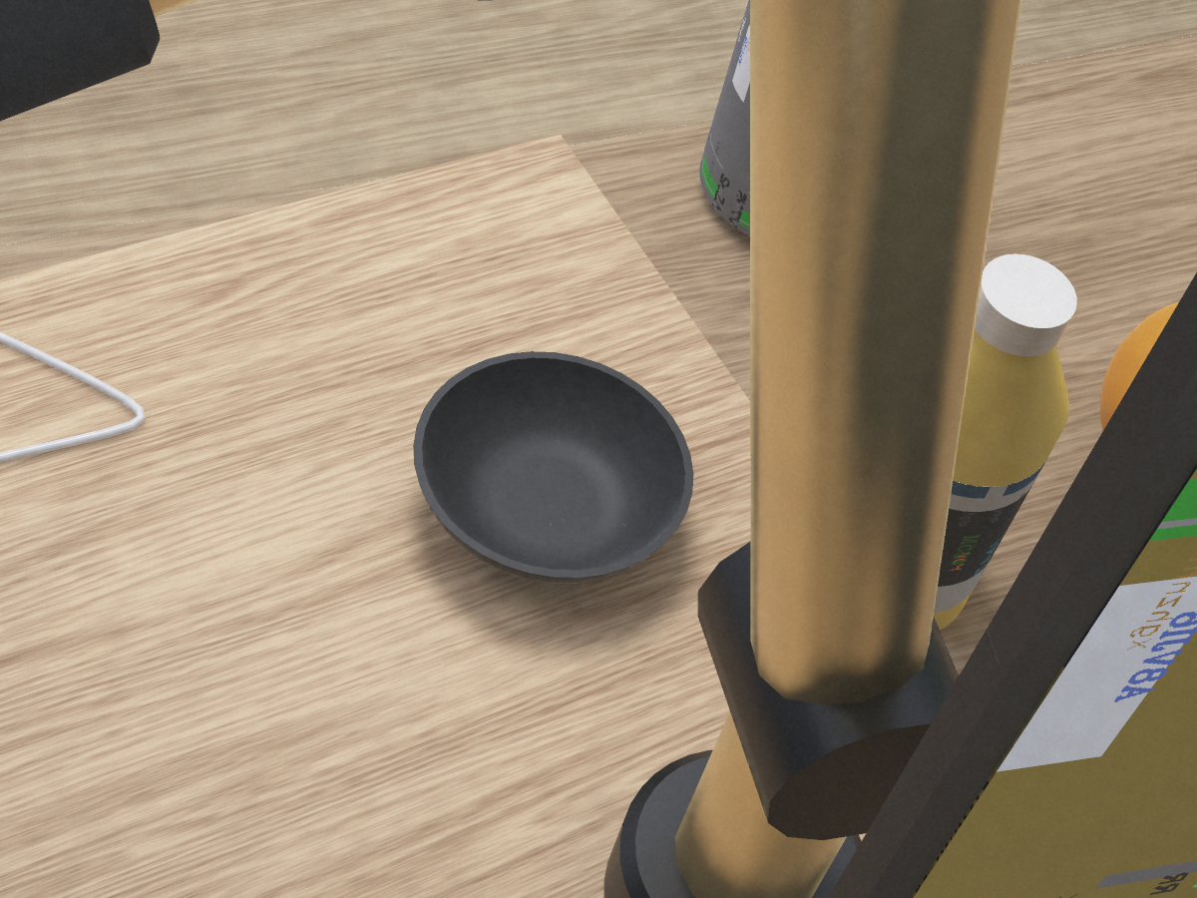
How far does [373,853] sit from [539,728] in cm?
7.1

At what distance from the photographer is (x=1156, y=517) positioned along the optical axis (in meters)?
0.27

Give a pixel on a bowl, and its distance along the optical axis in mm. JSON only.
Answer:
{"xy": [553, 467], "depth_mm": 736}

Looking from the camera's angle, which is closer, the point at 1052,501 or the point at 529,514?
the point at 529,514

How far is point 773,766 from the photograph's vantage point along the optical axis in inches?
20.24

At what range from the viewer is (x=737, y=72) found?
788 mm

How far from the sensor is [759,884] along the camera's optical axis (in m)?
0.59

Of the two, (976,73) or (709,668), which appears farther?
(709,668)

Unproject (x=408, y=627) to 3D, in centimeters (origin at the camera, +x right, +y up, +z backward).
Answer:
(-6.3, -5.9, -69.0)

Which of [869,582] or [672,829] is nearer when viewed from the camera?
[869,582]

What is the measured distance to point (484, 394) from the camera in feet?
2.41

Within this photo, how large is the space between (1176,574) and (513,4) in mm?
1696

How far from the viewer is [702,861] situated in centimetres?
59.6

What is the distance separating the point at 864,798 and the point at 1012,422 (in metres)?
0.16

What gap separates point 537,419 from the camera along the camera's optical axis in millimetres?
743

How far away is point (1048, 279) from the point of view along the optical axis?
2.065 feet

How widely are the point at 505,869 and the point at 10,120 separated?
123.6cm

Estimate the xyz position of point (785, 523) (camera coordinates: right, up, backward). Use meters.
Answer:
(0.041, -0.016, -0.450)
